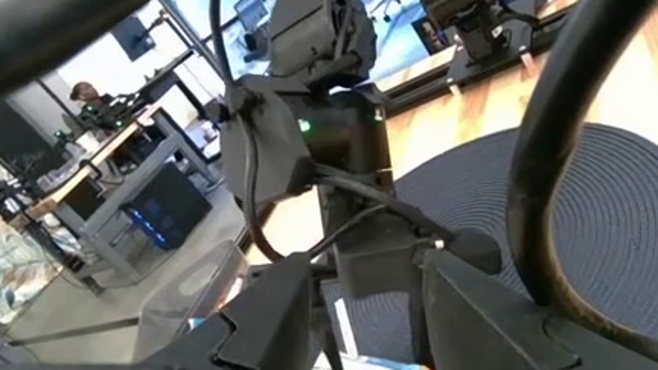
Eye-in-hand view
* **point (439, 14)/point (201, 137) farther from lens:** point (201, 137)
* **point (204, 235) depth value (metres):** 3.27
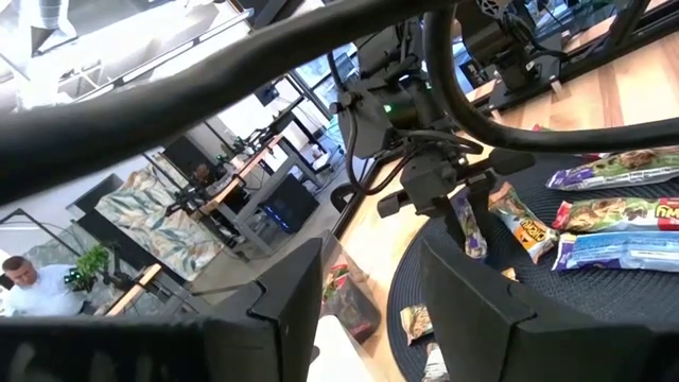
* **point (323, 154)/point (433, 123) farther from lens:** point (323, 154)
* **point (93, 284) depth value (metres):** 2.52
